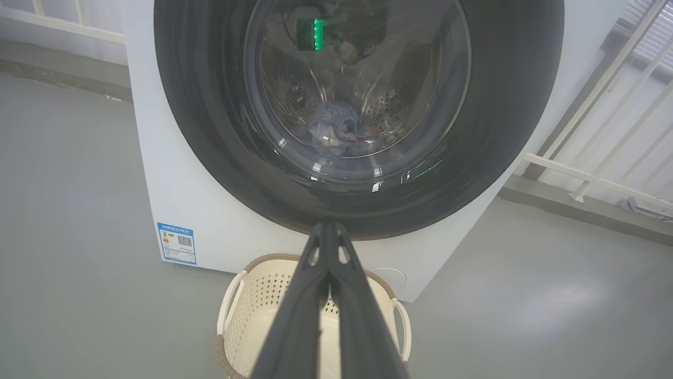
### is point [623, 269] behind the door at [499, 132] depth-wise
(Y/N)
Y

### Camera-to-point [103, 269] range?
The distance between the camera and point [103, 269] comes out to 51.6cm.

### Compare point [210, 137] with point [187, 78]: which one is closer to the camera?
Of point [187, 78] and point [210, 137], the one nearer the lens is point [187, 78].

